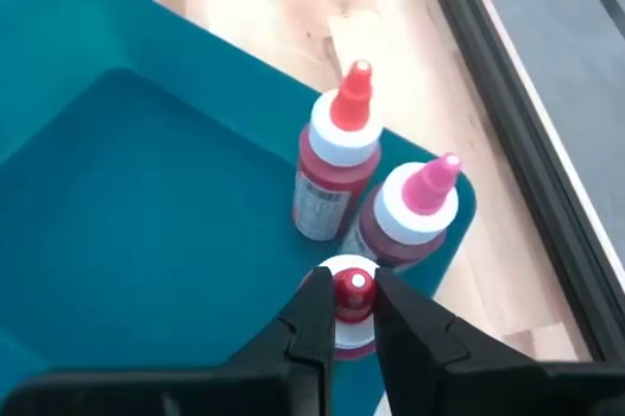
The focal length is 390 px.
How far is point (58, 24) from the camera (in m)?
0.220
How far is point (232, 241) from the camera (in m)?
0.223
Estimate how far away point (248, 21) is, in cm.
28.8
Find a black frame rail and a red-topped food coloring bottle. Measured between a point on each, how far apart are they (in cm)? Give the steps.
Black frame rail: at (611, 328), depth: about 20.6 cm
Red-topped food coloring bottle: at (339, 144), depth: about 14.0 cm
Offset in the image plane: about 17.4 cm
Depth offset = 20.6 - 14.0 = 6.6 cm
Total distance = sqrt(offset in the image plane^2 + depth offset^2) = sqrt(17.4^2 + 6.6^2) = 18.6 cm
